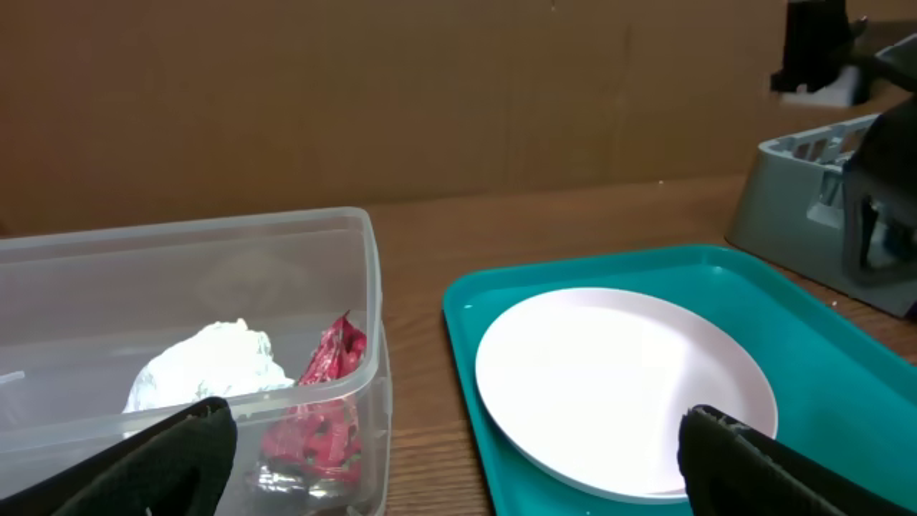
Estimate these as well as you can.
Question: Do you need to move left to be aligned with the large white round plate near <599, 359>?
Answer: no

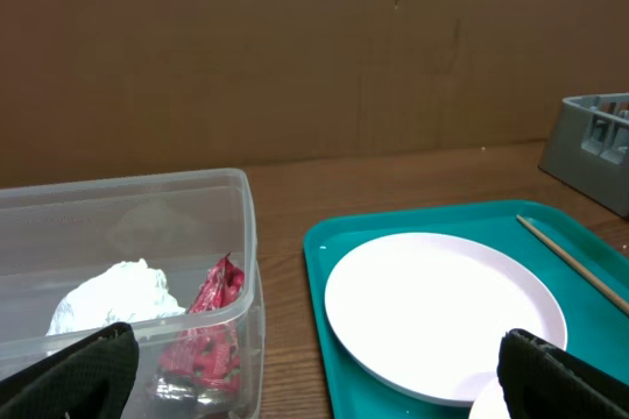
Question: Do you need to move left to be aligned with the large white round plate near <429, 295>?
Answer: no

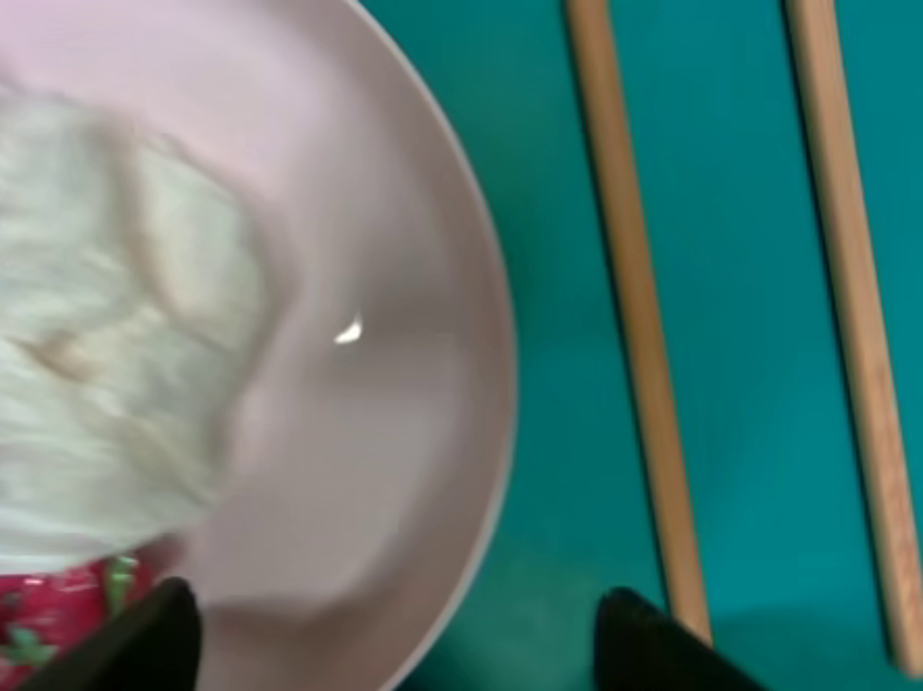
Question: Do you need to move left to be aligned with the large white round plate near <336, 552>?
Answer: yes

